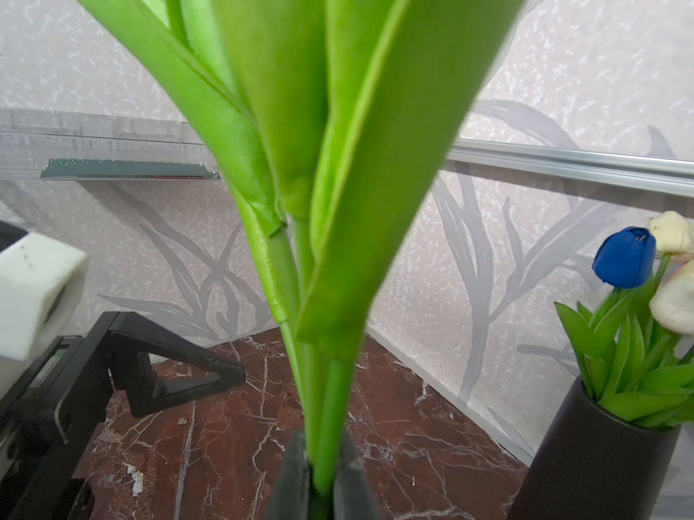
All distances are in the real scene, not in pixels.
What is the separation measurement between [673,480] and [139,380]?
562mm

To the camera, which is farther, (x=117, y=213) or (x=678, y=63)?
(x=117, y=213)

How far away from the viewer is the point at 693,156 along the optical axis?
0.36 metres

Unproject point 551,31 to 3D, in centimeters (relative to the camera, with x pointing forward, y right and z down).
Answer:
(43.4, 25.2, -26.8)

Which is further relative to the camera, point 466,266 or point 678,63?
point 466,266

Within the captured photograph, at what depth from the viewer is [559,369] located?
488 mm

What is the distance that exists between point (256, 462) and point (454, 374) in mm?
373

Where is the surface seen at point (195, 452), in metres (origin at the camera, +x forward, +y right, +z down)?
(0.442, -0.210, 0.250)

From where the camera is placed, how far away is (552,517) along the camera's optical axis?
339mm

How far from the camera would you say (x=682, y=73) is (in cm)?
35.7

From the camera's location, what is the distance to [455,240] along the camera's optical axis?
586 millimetres

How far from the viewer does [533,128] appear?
467mm

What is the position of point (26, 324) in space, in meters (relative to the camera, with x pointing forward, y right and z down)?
(0.094, -0.100, 0.019)

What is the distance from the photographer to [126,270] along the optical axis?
585 millimetres

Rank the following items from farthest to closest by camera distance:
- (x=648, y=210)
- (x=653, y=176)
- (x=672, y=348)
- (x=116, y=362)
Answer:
(x=648, y=210)
(x=653, y=176)
(x=672, y=348)
(x=116, y=362)

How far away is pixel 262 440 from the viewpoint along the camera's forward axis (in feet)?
1.56

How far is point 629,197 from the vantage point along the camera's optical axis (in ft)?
1.32

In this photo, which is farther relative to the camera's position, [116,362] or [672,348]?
[672,348]

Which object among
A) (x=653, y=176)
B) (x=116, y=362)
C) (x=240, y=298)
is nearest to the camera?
(x=116, y=362)

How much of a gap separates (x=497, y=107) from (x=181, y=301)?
25.85 inches

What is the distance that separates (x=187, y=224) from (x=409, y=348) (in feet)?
1.68

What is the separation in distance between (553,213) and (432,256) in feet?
0.69
